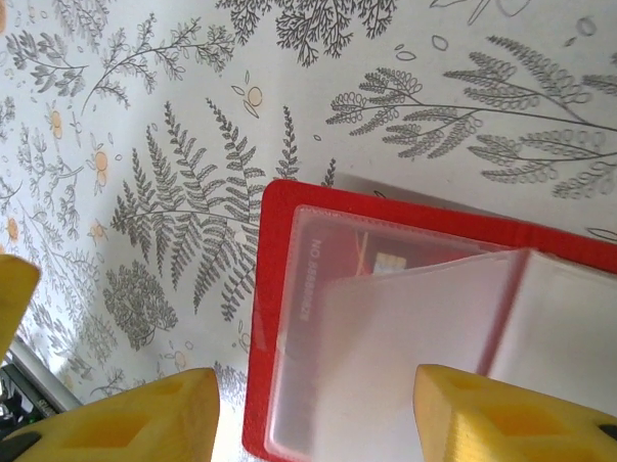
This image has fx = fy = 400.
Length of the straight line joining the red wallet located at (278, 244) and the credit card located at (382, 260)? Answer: 3.1 centimeters or so.
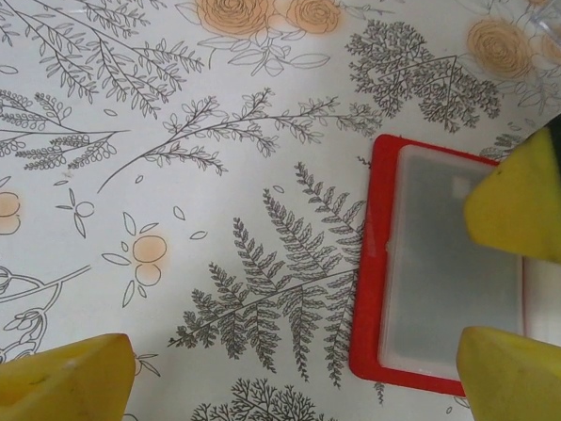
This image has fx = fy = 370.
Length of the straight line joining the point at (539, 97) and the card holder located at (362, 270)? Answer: 14.4 centimeters or so.
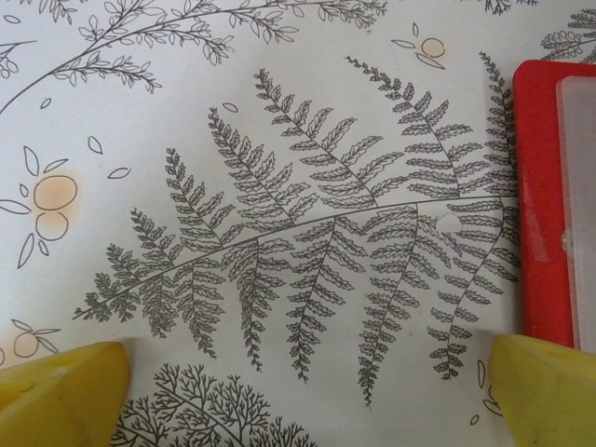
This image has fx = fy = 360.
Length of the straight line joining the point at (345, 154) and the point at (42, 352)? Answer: 10.2 centimeters or so.
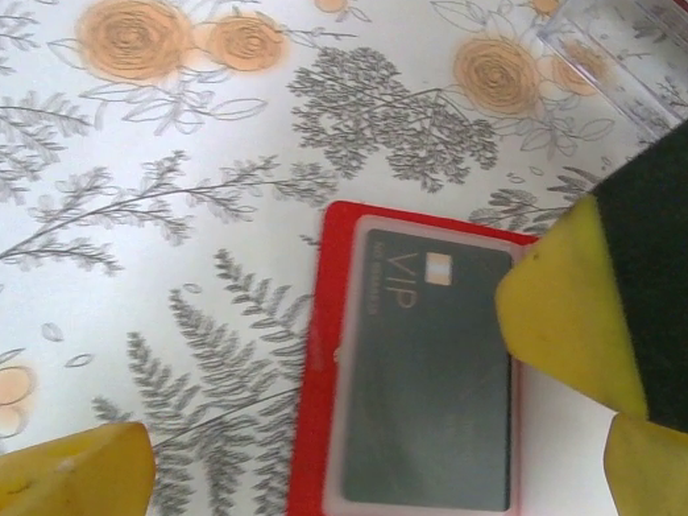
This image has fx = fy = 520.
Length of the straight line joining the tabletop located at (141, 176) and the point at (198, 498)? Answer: 10.6 centimeters or so.
